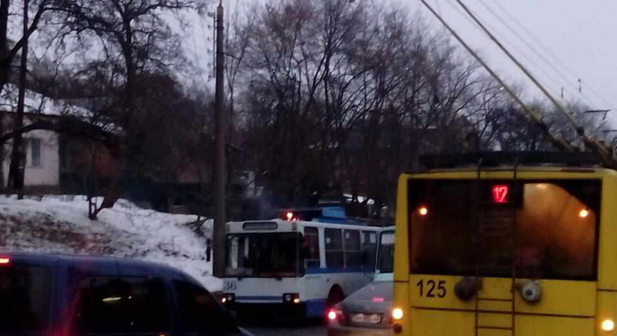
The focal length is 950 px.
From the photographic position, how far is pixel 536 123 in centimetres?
1287

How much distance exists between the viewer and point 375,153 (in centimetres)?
4406

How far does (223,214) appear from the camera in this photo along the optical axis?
86.6 feet

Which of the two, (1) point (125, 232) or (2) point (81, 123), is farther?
(1) point (125, 232)

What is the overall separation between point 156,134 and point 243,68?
498 inches

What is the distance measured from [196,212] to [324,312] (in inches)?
839

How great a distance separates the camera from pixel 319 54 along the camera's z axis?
42.2m

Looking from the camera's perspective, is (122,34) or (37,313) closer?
(37,313)

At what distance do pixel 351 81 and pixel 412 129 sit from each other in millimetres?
3810

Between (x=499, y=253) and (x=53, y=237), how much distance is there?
24.2 meters

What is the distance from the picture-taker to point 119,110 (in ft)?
93.5

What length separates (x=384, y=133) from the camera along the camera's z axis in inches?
1720

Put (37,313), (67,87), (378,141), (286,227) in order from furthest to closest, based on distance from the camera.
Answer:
(378,141)
(67,87)
(286,227)
(37,313)

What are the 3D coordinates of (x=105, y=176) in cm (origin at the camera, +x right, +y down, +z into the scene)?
(-1024, 40, 4803)

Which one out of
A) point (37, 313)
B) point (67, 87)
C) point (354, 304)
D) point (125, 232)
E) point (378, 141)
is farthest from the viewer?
point (378, 141)

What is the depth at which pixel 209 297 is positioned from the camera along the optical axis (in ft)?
31.8

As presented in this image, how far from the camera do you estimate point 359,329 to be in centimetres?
1468

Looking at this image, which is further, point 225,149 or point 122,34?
point 225,149

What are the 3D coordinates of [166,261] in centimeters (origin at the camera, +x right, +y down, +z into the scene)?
(-487, 322, 3281)

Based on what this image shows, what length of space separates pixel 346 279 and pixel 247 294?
379 cm

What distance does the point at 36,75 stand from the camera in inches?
1148

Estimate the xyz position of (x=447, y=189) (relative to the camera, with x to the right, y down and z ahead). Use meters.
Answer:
(1.55, 0.24, 10.65)

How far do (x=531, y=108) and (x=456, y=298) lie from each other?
498 centimetres
